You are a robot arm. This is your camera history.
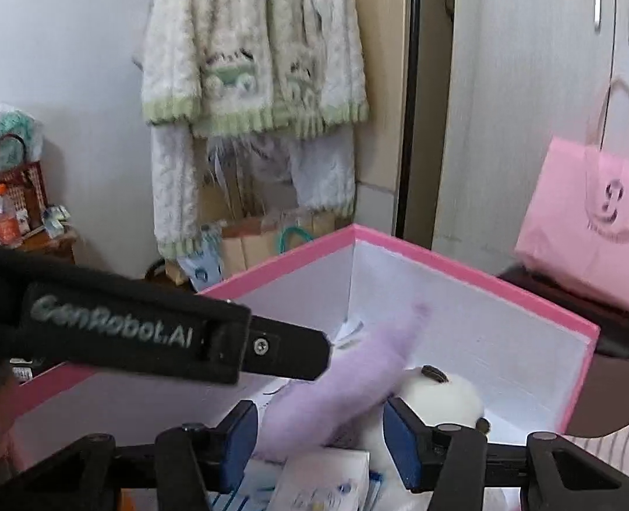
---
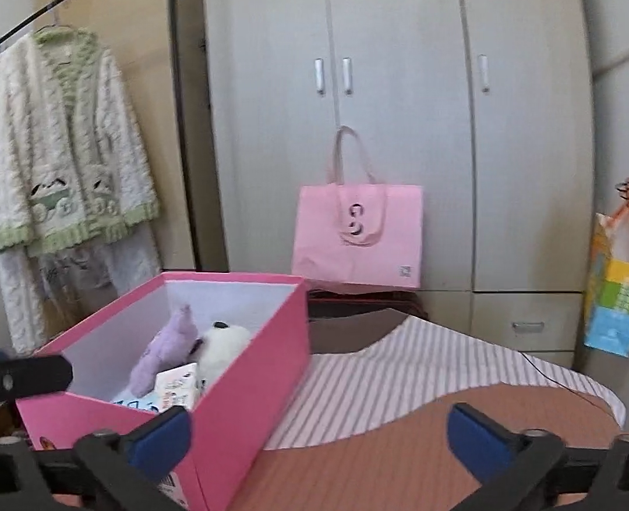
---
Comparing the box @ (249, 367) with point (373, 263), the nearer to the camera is the box @ (249, 367).
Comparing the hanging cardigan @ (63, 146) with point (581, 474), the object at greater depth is the hanging cardigan @ (63, 146).
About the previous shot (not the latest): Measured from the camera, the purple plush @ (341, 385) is 21.9cm away.
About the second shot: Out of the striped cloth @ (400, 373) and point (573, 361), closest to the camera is the striped cloth @ (400, 373).
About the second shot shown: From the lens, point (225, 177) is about 121.6cm away.
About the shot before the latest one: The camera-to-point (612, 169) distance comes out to 66.5cm.
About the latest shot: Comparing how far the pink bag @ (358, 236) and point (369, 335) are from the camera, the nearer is point (369, 335).
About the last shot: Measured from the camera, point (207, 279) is 54.9cm away.
